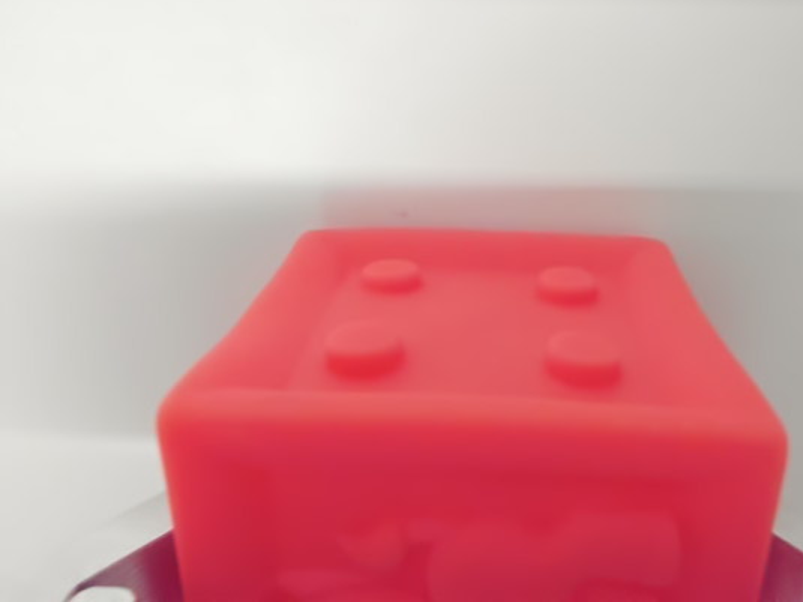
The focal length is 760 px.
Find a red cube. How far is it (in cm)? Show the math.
Position in the image: (439, 415)
Opposite edges: (159, 415), (775, 415)
Apparent size = 775 - 159 = 616 px
True size ≈ 5.4 cm
Depth = focal length · true size / apparent size = 760 · 5.4 / 616 = 6.7 cm
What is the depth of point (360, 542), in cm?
7.1
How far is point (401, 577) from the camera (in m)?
0.07
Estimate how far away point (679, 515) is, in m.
0.07
